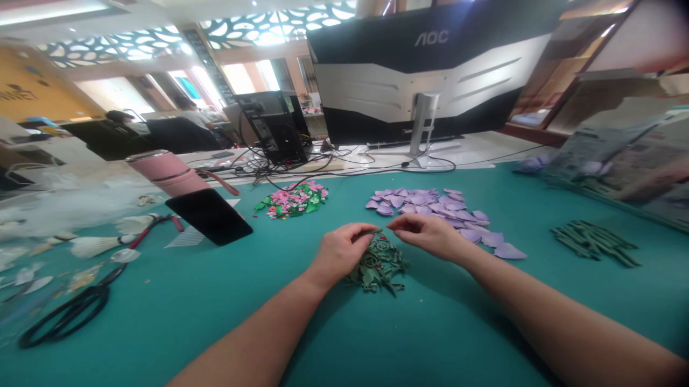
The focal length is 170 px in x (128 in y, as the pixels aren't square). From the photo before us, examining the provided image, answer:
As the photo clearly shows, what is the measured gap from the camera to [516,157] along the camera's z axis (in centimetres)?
59.3

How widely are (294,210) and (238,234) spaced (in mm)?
147

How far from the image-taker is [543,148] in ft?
1.81

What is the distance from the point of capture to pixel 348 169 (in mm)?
671

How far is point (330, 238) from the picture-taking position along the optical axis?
9.83 inches

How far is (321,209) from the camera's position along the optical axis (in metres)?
0.47

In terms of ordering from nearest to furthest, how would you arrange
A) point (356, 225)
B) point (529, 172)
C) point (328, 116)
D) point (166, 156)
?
point (356, 225) → point (166, 156) → point (529, 172) → point (328, 116)

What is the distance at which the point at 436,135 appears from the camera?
879 mm

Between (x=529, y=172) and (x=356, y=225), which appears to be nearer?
(x=356, y=225)

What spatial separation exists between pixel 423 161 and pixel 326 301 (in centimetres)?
64.4

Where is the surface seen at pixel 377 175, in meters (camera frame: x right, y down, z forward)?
(0.098, -0.097, 0.617)

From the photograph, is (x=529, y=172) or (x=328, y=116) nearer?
(x=529, y=172)

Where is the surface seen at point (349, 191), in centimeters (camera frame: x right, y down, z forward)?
(-0.3, -1.8, 53.7)

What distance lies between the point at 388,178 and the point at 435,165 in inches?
8.71

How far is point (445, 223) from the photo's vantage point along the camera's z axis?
0.783 ft

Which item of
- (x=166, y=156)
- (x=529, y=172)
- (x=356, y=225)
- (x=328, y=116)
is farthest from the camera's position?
(x=328, y=116)

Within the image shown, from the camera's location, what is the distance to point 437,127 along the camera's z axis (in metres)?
0.83

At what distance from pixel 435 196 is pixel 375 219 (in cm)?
19.4

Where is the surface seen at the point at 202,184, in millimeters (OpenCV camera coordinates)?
(-302, -31, 342)

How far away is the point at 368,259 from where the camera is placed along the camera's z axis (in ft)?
1.03

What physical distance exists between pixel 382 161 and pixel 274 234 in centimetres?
53.1

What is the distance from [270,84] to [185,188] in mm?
8413
